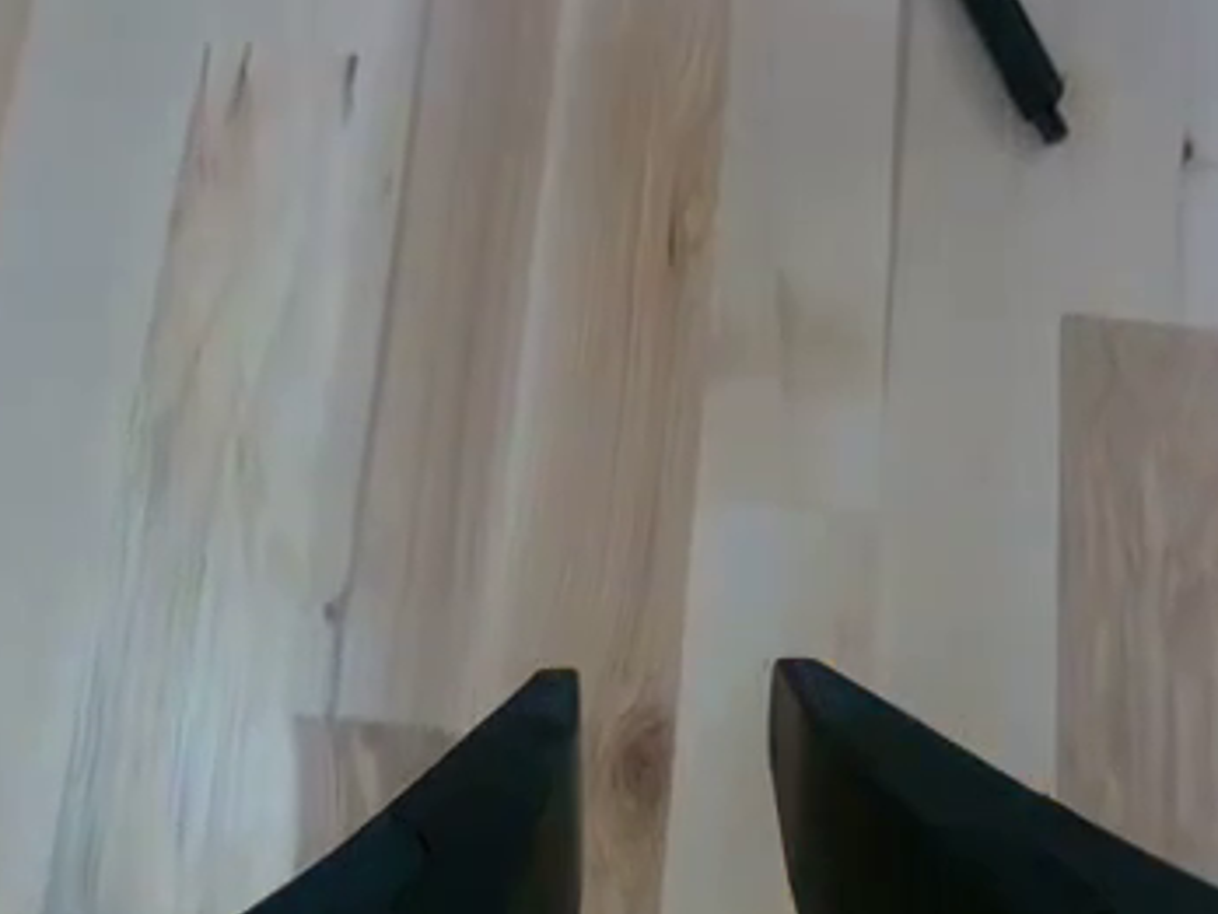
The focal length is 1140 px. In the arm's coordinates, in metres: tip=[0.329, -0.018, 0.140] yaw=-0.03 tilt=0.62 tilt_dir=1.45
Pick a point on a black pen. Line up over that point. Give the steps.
Black pen: pixel (995, 12)
Where the gripper would land: (576, 782)
Error right in the picture ~ 0.107 m
Error up in the picture ~ 0.191 m
Picture right, in the arm's axes = (cos(yaw), sin(yaw)) = (cos(-0.03), sin(-0.03)) = (1.000, -0.030)
Picture up, in the arm's axes = (-sin(yaw), cos(yaw)) = (0.030, 1.000)
Move = error right * picture right + error up * picture up = 0.107 * (1.000, -0.030) + 0.191 * (0.030, 1.000) = (0.113, 0.188) m
New position = tip + move = (0.329, -0.018) + (0.113, 0.188) = (0.442, 0.170) m
Distance to move = sqrt(0.113**2 + 0.188**2) = 0.219 m
Lined up before moving (within 0.02 m)? 0.219 >= 0.02, so no
